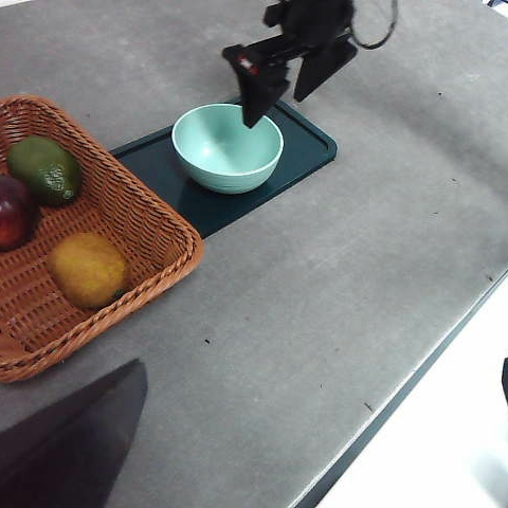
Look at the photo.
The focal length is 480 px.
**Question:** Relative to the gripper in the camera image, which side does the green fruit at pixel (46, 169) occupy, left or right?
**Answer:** Left

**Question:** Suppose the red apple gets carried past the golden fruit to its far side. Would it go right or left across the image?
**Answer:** Right

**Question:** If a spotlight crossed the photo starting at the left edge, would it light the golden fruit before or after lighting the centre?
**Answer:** Before

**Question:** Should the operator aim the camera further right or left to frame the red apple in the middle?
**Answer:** Left

